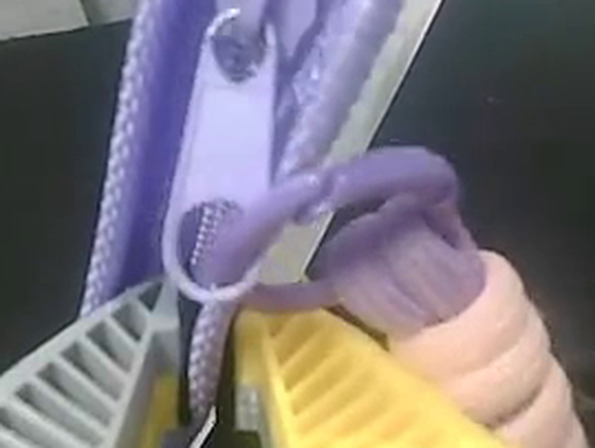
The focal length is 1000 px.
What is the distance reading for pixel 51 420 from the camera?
0.351 ft

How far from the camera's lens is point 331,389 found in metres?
0.110

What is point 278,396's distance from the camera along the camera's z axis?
10.9 centimetres

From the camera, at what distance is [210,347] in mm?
126

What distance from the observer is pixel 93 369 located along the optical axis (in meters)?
0.117

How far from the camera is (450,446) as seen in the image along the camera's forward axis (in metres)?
0.099

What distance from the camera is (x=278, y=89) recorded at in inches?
4.46

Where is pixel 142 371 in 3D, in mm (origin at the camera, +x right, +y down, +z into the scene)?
(-18, 17, 115)

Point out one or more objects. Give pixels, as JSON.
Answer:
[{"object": "slider", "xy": [234, 166]}]

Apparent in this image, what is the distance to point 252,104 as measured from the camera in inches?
4.50
